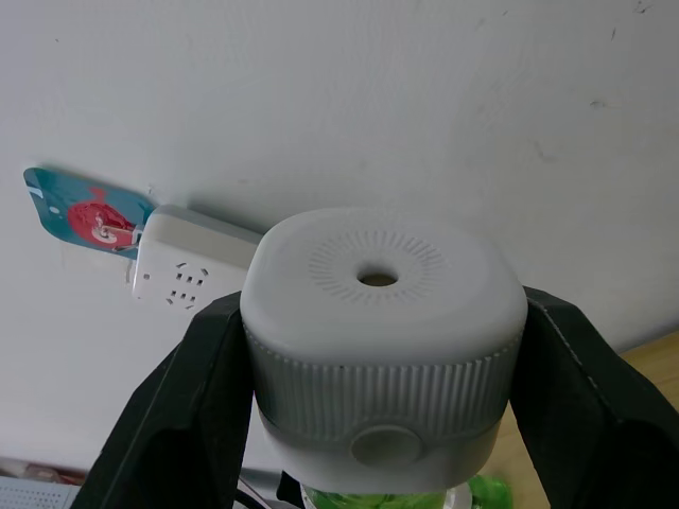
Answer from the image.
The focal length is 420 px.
the surface at (248, 99)–the surface at (197, 386) distance (mm):
163
the surface at (180, 127) z-depth (mm):
211
far object the surface at (327, 265) vs the surface at (197, 386):
surface at (327, 265)
distance from camera to the surface at (263, 136) (mm):
211
distance from camera to the surface at (248, 99) (mm):
195
